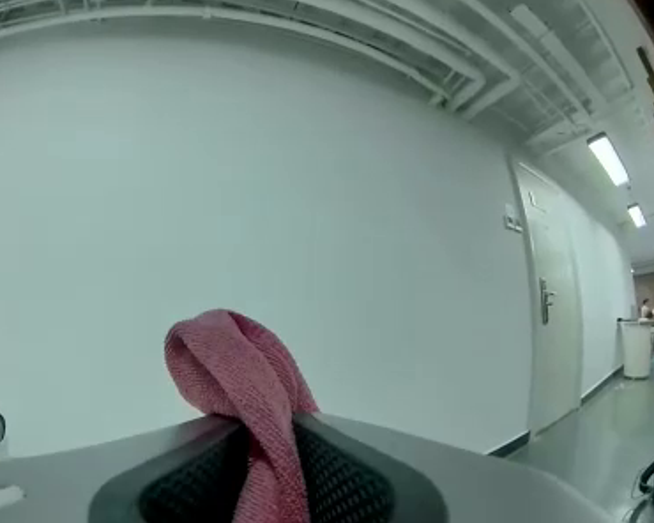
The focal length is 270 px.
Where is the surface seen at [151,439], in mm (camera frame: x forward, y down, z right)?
(60, 55, -51)

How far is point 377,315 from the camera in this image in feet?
3.687

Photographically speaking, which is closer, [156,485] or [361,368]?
[156,485]

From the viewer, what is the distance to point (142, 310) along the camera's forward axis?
2.439 feet

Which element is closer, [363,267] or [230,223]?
[230,223]

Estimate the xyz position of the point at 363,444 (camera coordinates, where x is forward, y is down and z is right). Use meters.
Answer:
(0.072, 0.055, 0.013)

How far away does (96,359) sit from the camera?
24.99 inches

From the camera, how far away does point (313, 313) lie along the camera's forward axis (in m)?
1.004

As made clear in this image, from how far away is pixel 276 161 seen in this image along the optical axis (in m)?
1.091

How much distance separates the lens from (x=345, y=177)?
122.0 cm

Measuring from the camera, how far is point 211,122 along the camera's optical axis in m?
1.007

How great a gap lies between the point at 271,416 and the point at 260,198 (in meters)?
1.014

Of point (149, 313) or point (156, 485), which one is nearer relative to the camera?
point (156, 485)

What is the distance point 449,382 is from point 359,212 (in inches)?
36.71

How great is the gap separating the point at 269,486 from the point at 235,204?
1002mm

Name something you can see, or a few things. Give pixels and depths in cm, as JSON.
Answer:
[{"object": "cloth", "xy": [243, 403], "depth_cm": 8.7}]

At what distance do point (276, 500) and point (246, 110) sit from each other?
1.328 m

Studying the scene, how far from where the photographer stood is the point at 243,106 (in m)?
1.090
